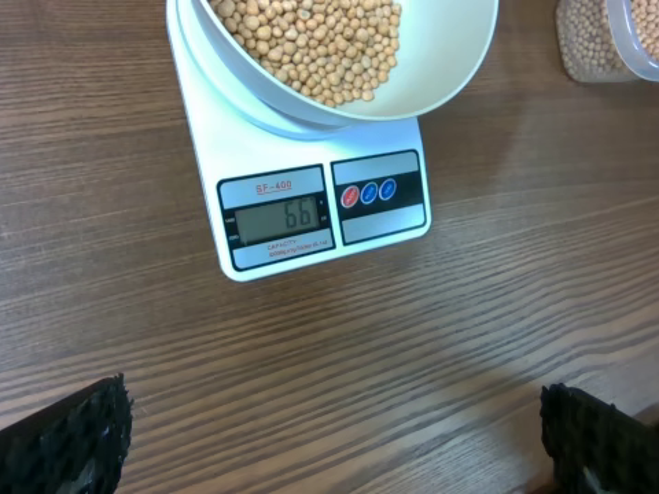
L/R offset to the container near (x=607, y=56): right by 0.209m
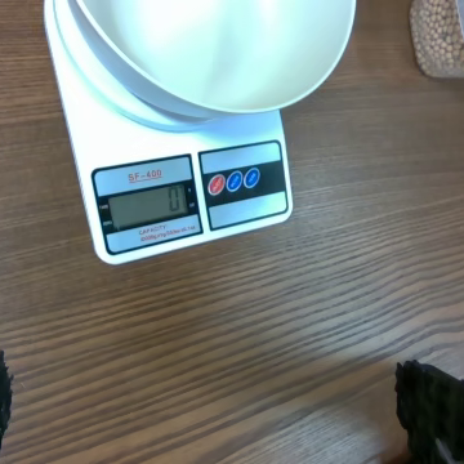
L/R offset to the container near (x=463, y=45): right by 0.212m
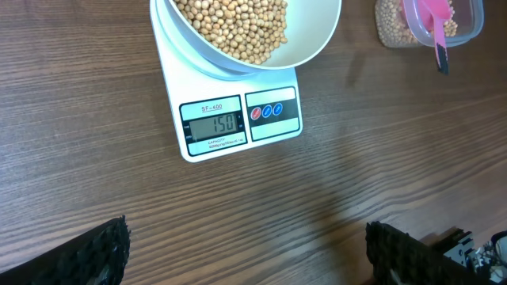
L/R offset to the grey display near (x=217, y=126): left by 0.039m
